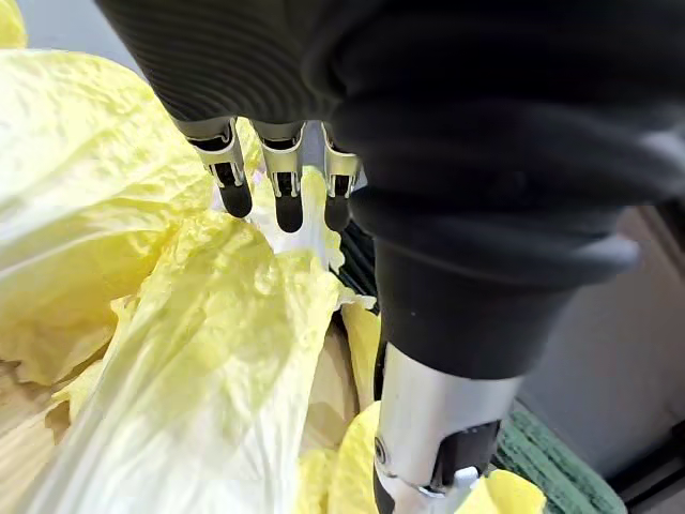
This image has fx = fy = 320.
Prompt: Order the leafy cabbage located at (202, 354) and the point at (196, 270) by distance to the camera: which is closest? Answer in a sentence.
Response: The closer one is the leafy cabbage located at (202, 354).

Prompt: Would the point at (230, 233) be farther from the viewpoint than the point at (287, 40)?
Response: Yes

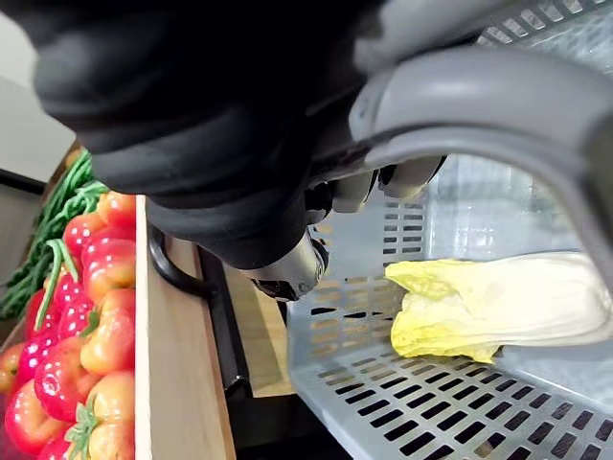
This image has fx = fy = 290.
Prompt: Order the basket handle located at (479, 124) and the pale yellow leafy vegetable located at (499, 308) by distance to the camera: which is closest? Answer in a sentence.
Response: The closer one is the basket handle.

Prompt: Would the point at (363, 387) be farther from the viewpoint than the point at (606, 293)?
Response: Yes

